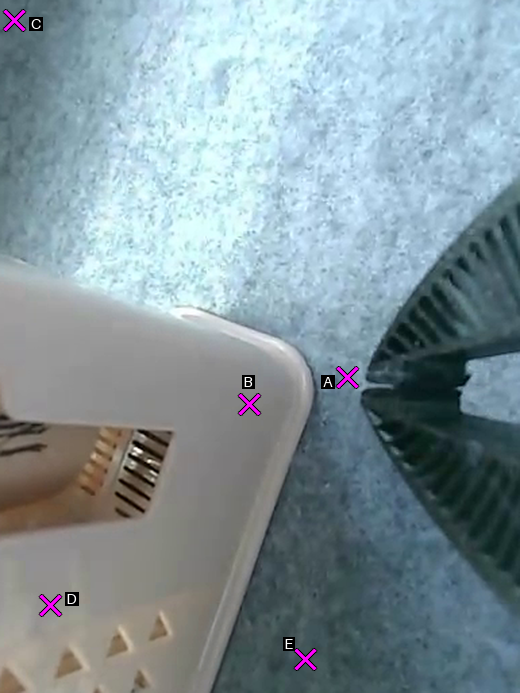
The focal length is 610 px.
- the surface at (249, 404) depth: 16.5 cm
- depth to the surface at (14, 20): 31.7 cm
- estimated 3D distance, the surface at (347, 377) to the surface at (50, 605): 9.9 cm
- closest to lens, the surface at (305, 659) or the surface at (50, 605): the surface at (50, 605)
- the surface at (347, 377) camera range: 18.1 cm
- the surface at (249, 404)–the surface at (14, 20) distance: 26.9 cm
